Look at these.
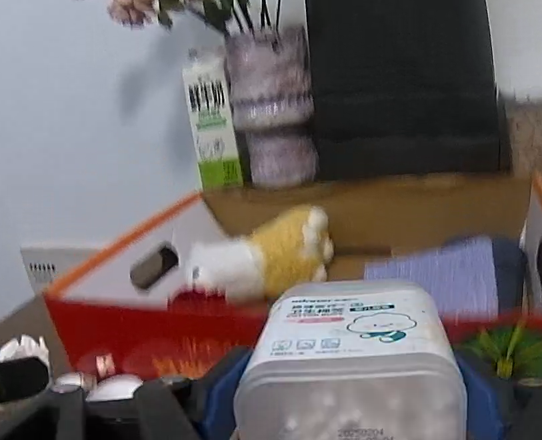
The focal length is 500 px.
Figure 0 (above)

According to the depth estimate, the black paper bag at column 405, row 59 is 61.5 centimetres from the camera.
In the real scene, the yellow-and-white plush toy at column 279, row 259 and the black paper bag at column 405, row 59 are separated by 37.8 centimetres, point to point.
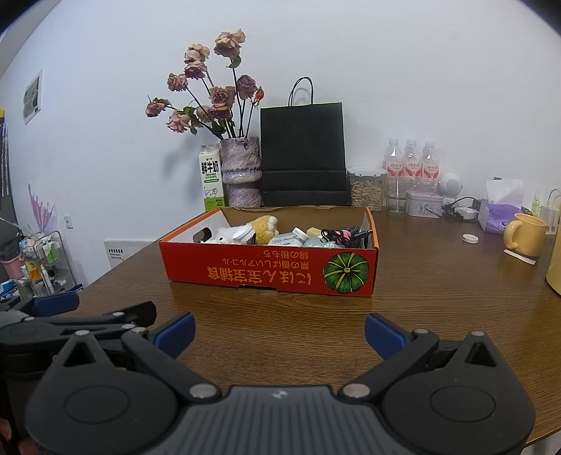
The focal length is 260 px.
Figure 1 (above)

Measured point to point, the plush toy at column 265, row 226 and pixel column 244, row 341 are 24.9 centimetres apart.
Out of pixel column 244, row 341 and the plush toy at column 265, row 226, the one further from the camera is the plush toy at column 265, row 226.
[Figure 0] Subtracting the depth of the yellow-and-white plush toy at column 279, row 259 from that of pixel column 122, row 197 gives 69.6 centimetres.
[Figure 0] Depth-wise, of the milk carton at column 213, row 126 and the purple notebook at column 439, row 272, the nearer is the purple notebook.
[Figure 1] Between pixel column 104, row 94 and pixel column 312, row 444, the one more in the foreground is pixel column 312, row 444.
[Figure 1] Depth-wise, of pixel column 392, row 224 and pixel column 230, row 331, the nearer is pixel column 230, row 331.
